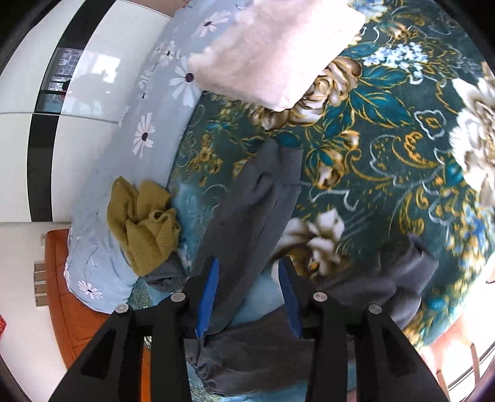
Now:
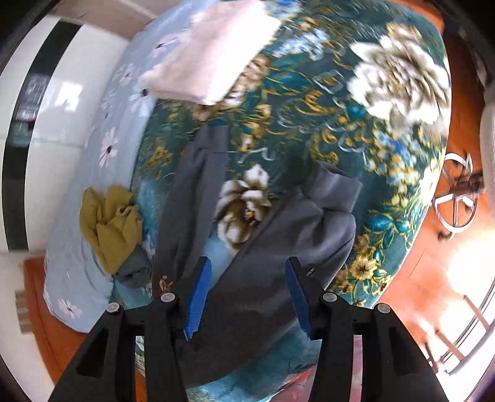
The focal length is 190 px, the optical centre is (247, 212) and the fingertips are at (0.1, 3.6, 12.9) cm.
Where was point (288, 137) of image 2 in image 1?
[378, 186]
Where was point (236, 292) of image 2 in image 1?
[283, 334]
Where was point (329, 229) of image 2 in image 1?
[395, 310]
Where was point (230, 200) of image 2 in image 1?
[294, 243]
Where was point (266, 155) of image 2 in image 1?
[347, 201]
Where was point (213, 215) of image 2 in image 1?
[270, 252]
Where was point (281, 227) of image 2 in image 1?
[349, 293]
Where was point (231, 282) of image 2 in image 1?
[277, 323]
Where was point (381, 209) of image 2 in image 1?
[443, 291]
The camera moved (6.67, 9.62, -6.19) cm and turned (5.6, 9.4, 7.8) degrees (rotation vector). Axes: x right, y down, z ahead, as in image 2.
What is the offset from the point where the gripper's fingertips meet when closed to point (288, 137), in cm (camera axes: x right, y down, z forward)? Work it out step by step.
Match in image 1: (378, 186)
Lens distortion: noticeable, but triangulation still works here
Corrected for the turn = (378, 186) rotated by (-5.6, -9.4, -7.8) degrees = (332, 192)
Disparity in y = 192 - 137 = 55 px
Pixels from centre = 192 - 212 = -20 px
Depth = (focal length * move down - pixels from centre * move ahead) / disparity = (190 * 9.62 - (-20) * (-6.19)) / 55 = (1827.8 - 123.8) / 55 = 1704 / 55 = 31.0 cm
Right of the camera: about 7.3 cm
Down from the camera: about -13.4 cm
From the fingertips = (right, down, depth) - fingertips = (7.3, -13.4, 31.0) - (0.1, 3.6, 12.9) = (7.2, -17.0, 18.1) cm
Is that point where the fingertips would close? no
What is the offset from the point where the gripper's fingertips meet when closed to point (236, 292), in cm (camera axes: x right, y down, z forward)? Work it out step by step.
Match in image 1: (283, 334)
Lens distortion: too large to triangulate
Depth: about 35.5 cm
Right of the camera: about -2.1 cm
Down from the camera: about 15.7 cm
From the fingertips = (right, down, depth) - fingertips = (-2.1, 15.7, 35.5) - (0.1, 3.6, 12.9) = (-2.2, 12.1, 22.6) cm
Is that point where the fingertips would close? no
